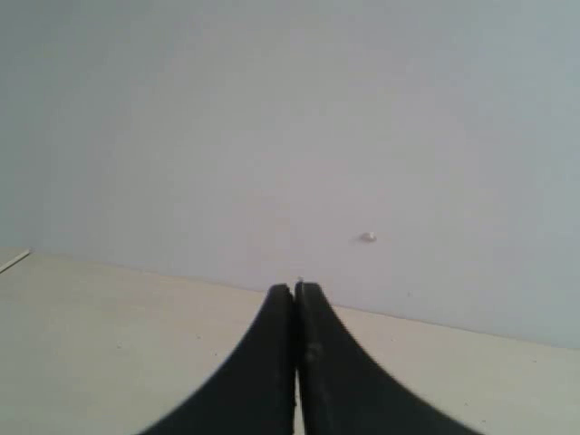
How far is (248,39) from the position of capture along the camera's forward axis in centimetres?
56.0

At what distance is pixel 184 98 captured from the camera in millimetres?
593

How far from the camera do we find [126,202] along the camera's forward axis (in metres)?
0.654

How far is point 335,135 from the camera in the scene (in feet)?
1.953

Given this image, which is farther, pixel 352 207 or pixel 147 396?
pixel 352 207

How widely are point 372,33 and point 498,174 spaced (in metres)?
0.251

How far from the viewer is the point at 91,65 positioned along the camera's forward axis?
586 mm

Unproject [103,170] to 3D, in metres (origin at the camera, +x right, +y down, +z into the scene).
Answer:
(-0.263, -0.038, 0.639)

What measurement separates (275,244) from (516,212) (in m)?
0.339

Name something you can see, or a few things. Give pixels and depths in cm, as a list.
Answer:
- grey wall (290, 119): 59.2 cm

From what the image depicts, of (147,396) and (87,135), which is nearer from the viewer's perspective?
(147,396)

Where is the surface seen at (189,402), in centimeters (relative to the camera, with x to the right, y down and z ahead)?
(-1.5, 3.1, 6.8)

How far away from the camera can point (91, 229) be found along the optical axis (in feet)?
2.207

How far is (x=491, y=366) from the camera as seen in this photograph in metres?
0.630

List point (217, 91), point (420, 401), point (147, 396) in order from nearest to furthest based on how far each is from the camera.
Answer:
point (420, 401) → point (147, 396) → point (217, 91)

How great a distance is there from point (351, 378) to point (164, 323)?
0.547m

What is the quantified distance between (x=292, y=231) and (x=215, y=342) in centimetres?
18.8

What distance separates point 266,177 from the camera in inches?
24.60
